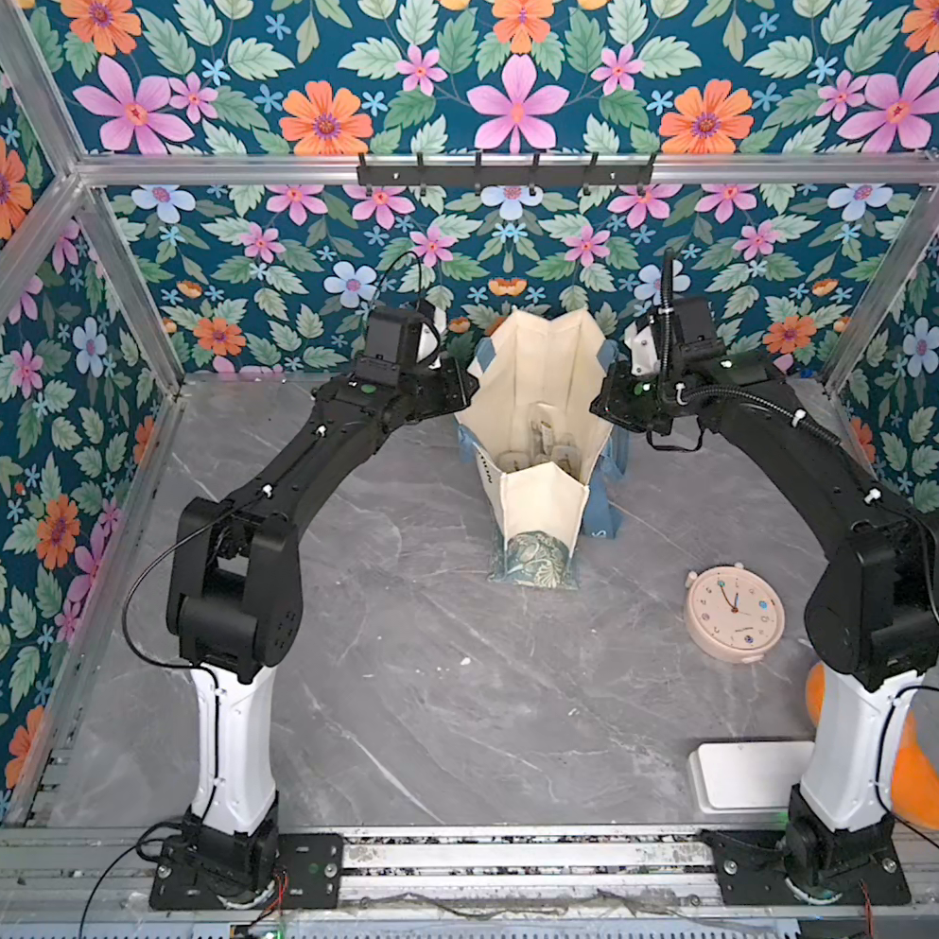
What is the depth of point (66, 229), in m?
0.969
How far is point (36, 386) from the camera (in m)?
0.912
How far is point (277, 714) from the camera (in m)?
0.876
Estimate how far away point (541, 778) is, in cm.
82.1
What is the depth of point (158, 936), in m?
0.730
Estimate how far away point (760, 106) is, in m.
0.892
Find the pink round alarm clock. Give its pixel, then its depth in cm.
(735, 612), 92.2 cm
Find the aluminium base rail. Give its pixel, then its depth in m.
(15, 900), 0.751 m
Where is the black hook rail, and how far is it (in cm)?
(456, 175), 93.9 cm
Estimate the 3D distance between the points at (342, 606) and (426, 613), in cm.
11.8
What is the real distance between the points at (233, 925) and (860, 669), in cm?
67.4
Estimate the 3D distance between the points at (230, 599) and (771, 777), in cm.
63.4
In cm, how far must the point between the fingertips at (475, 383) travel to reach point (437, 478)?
21.2
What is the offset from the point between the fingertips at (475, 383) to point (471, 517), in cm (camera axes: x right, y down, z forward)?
-0.5, 19.6, 10.5
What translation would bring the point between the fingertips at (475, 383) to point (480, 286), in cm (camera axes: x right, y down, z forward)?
1.1, -17.3, 17.7
